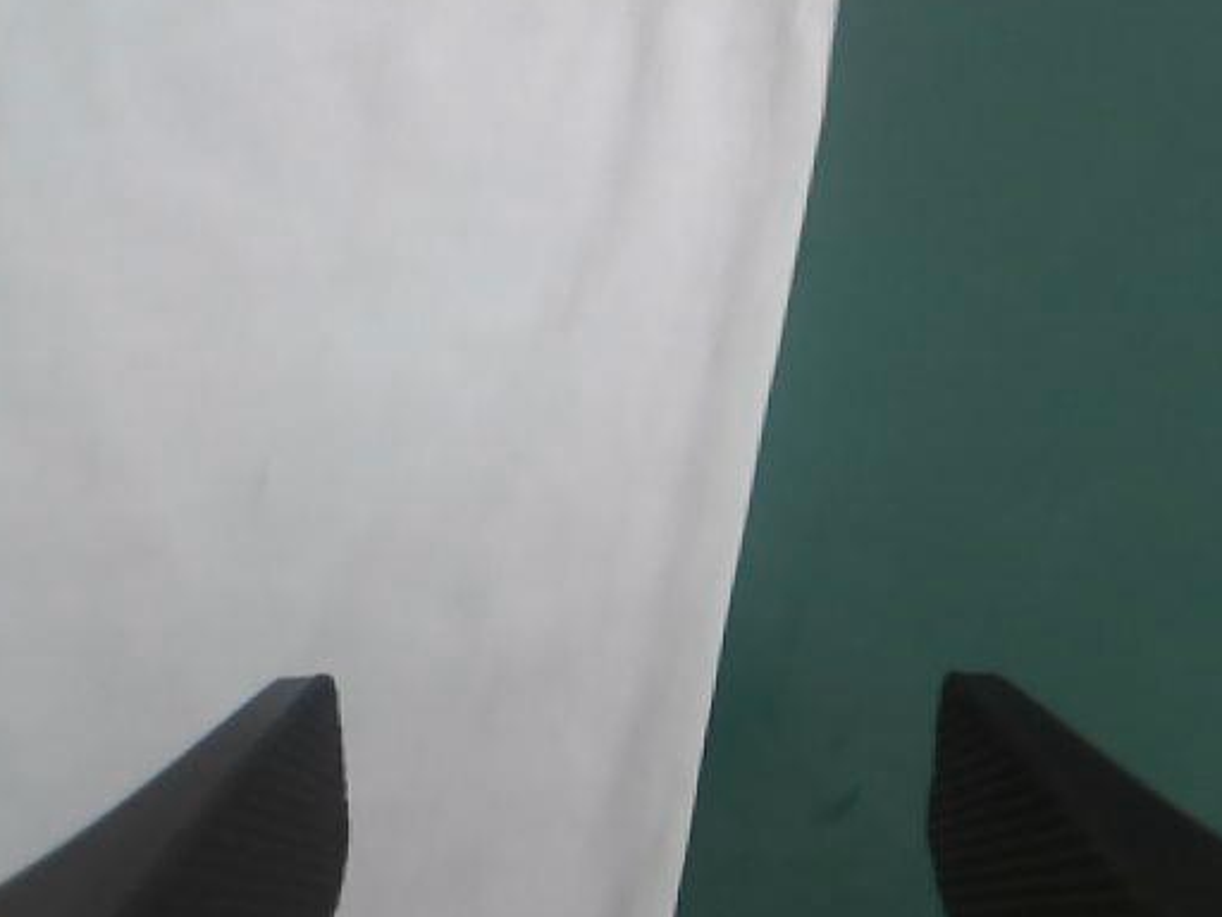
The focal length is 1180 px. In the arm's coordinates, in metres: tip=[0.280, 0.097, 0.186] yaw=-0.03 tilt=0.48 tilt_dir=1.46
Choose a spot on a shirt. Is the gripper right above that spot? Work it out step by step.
Shirt: at (285, 287)
Going straight down, the gripper lands at: (597, 676)
Offset right in the image ≈ -0.062 m
Offset up in the image ≈ 0.074 m
Image right, in the arm's axes = (cos(yaw), sin(yaw)) = (cos(-0.03), sin(-0.03)) = (1.000, -0.030)
Image up, in the arm's axes = (-sin(yaw), cos(yaw)) = (0.030, 1.000)
Move = offset right × image right + offset up × image up = -0.062 × (1.000, -0.030) + 0.074 × (0.030, 1.000) = (-0.060, 0.076) m
Target = tip + move = (0.280, 0.097) + (-0.060, 0.076) = (0.220, 0.173) m
Distance to move = √((-0.060)² + 0.076²) = 0.097 m
Lined up (within 0.02 m)? 0.097 ≥ 0.02, so no
